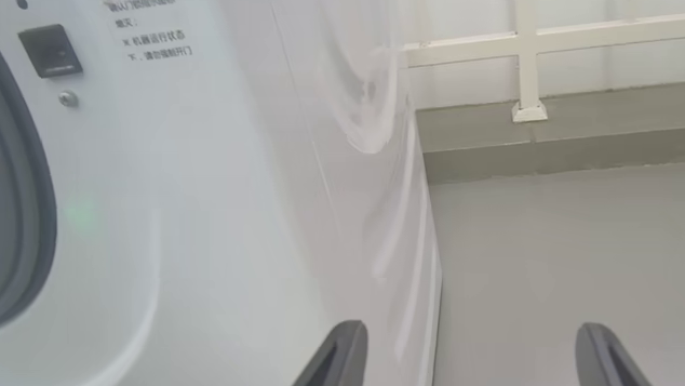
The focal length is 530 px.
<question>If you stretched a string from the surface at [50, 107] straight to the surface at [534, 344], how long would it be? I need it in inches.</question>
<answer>Best guess: 22.4 inches.</answer>
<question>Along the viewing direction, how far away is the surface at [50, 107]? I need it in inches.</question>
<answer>It's 11.9 inches away.</answer>
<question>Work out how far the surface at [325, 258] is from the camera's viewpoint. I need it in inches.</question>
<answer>The surface at [325, 258] sits about 12.3 inches away.</answer>
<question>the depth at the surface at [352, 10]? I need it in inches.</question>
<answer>Estimated at 17.2 inches.</answer>
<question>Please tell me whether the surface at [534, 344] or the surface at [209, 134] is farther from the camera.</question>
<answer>Farther: the surface at [534, 344]</answer>
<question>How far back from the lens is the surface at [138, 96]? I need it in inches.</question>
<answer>Roughly 10.5 inches from the viewpoint.</answer>
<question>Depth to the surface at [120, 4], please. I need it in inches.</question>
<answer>About 9.8 inches.</answer>
